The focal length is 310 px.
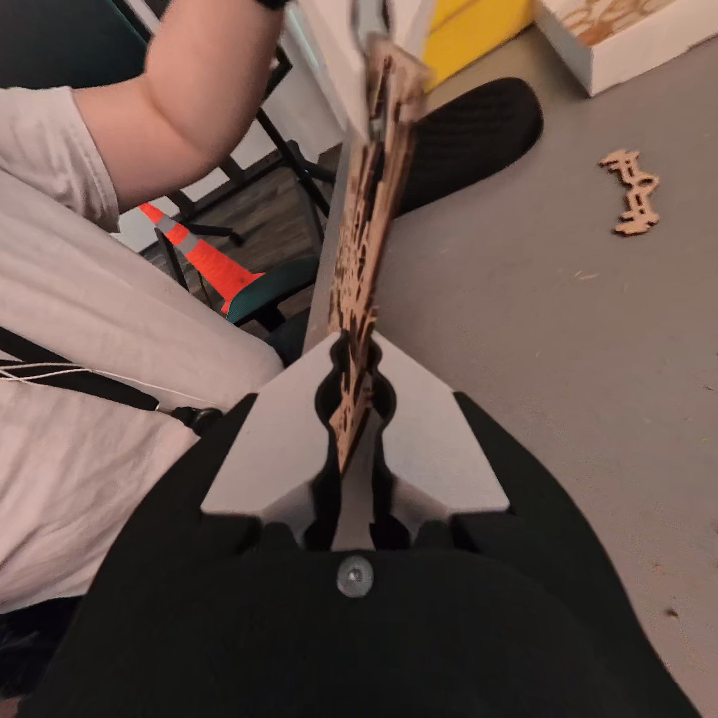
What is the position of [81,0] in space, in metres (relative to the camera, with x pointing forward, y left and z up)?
(1.003, 0.890, 1.147)

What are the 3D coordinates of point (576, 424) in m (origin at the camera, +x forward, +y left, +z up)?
(0.148, -0.104, -0.031)

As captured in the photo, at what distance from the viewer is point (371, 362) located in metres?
0.127

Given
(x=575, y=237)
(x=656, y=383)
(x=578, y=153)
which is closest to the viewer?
(x=656, y=383)

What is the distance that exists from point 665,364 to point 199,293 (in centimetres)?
250.0

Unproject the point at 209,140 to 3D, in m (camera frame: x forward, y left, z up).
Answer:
(0.320, 0.153, 0.224)

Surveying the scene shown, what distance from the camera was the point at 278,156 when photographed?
1469 mm

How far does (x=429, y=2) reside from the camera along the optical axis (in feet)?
0.401

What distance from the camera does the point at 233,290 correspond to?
72.68 inches

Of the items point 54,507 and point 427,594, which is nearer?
point 427,594

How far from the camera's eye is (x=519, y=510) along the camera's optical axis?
64mm

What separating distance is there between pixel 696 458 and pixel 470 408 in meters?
0.110

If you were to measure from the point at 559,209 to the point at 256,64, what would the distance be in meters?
0.274

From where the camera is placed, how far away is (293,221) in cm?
215.6

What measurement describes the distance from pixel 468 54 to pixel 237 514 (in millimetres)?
512

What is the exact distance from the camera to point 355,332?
133 mm

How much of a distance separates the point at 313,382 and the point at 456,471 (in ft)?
0.164

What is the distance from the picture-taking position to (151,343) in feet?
1.010

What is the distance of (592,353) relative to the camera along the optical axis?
0.160 metres

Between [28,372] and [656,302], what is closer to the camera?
[656,302]

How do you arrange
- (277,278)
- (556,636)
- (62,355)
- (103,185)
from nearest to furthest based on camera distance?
1. (556,636)
2. (62,355)
3. (103,185)
4. (277,278)

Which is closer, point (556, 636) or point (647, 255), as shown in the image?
point (556, 636)

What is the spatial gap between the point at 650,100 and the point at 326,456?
32.5 cm
